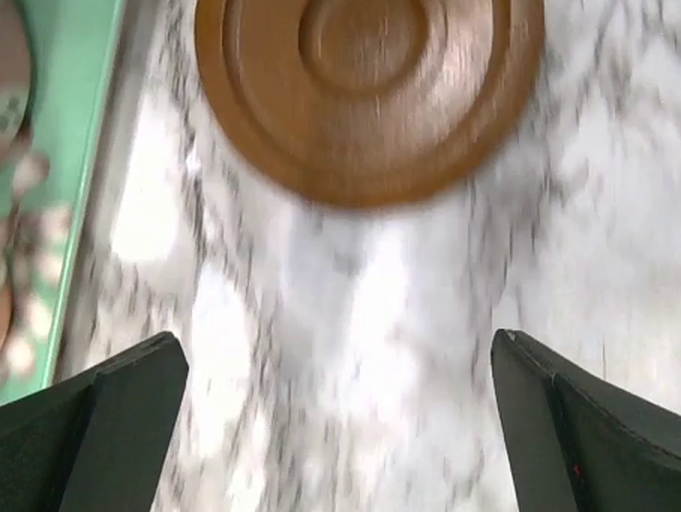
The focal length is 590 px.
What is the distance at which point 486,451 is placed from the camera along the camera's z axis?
7.92 inches

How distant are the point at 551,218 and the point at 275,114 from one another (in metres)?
0.094

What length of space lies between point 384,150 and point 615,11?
0.080 metres

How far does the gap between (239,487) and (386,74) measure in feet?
0.530

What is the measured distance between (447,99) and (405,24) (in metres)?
0.026

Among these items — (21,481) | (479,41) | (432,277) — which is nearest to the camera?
(21,481)

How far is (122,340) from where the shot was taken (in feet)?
0.756

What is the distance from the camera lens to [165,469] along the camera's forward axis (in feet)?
0.769

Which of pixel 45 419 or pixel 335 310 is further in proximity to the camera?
pixel 335 310

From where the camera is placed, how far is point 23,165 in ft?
0.737

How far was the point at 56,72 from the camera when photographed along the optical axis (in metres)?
0.216

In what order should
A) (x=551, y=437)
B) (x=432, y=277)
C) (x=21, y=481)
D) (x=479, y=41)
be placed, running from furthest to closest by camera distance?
(x=432, y=277) > (x=479, y=41) > (x=551, y=437) > (x=21, y=481)

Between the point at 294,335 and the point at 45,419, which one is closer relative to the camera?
the point at 45,419

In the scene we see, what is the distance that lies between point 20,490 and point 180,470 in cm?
16.5

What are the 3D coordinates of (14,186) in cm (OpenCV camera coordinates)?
(-12.3, -2.6, 22.7)

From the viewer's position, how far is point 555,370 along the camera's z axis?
0.110m

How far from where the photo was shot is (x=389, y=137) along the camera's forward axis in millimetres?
185

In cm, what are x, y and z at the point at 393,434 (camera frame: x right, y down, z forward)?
(1.9, 6.4, 20.9)

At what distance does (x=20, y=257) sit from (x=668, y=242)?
232 mm

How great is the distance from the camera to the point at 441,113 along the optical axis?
0.180 m

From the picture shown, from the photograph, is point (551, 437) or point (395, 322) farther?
point (395, 322)

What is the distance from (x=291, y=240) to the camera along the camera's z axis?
0.681 ft

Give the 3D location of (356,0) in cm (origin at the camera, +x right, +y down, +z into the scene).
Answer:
(0.5, -7.9, 18.3)
